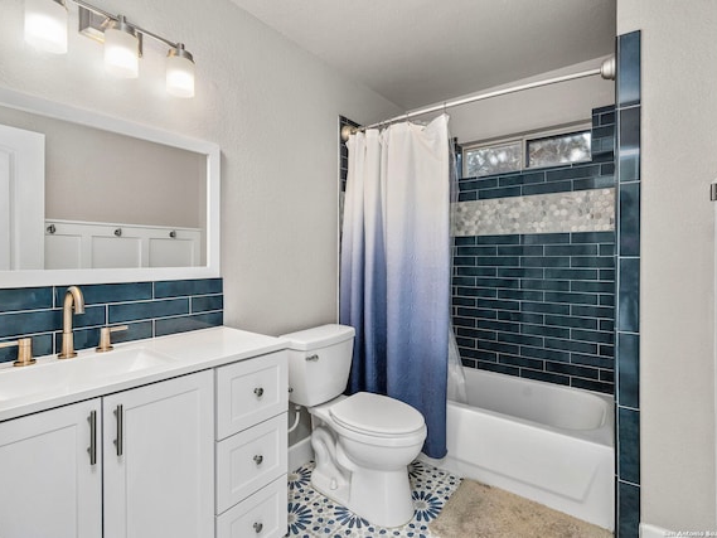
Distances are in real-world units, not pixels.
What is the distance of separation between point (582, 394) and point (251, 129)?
8.07 feet

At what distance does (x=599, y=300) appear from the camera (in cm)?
233

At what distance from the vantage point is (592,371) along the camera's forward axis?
235 centimetres

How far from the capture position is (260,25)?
1.97m

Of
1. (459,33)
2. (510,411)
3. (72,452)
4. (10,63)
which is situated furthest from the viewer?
(510,411)

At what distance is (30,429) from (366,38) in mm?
2217

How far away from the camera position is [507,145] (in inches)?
108

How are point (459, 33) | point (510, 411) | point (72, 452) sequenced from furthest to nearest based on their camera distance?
point (510, 411)
point (459, 33)
point (72, 452)

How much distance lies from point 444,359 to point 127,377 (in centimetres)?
148

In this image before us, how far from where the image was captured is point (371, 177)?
7.46 ft

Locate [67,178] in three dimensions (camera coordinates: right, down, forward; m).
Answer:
(-1.05, -0.33, 1.38)

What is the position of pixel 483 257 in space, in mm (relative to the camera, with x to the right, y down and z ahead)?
(949, -86, 2806)

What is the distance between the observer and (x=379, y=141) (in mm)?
2269

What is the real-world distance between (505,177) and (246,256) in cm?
190

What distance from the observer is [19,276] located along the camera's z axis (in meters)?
1.26

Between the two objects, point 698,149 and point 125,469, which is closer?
point 125,469

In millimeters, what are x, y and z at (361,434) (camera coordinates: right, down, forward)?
(14, 749, 1696)

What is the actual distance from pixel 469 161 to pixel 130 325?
2.52 metres

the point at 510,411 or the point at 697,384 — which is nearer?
the point at 697,384

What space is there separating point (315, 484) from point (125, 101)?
2.01m

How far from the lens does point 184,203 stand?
169 centimetres

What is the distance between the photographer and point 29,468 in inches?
36.6

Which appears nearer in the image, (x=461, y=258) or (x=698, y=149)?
(x=698, y=149)
